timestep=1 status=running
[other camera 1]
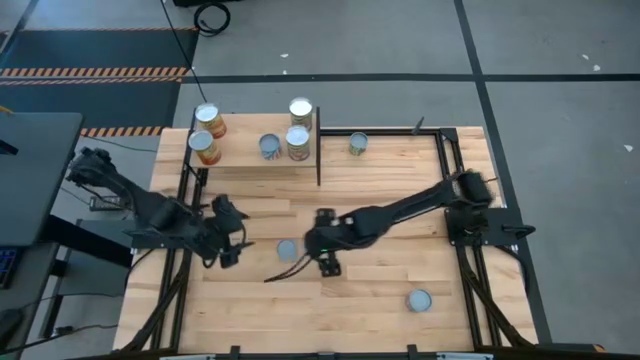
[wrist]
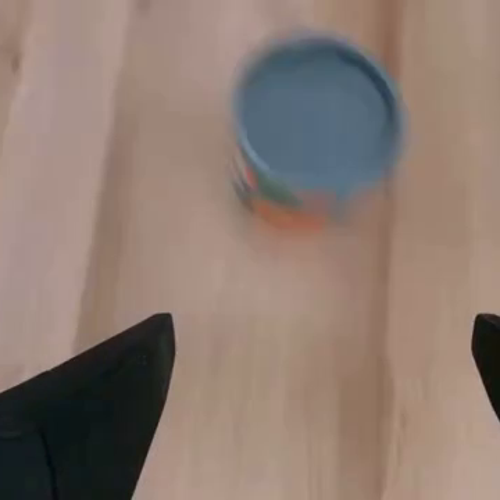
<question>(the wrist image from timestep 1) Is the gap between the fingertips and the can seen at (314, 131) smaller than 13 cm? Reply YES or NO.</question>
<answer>YES</answer>
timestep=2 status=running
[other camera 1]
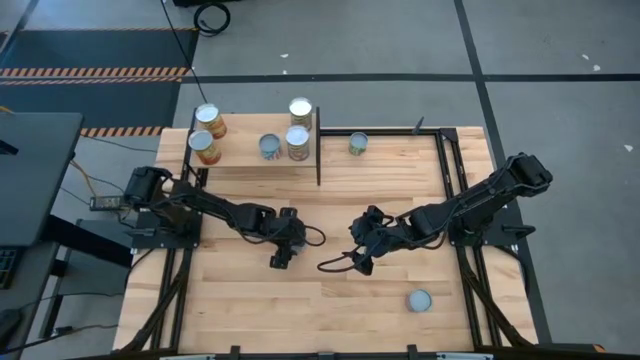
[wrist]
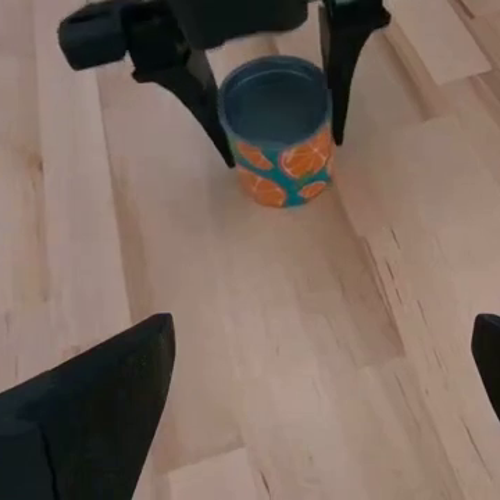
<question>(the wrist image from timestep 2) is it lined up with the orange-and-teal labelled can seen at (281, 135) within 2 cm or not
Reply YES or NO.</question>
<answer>NO</answer>
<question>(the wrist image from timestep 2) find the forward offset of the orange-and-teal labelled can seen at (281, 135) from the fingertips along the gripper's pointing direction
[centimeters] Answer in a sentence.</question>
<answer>The orange-and-teal labelled can seen at (281, 135) is 15.0 cm ahead.</answer>
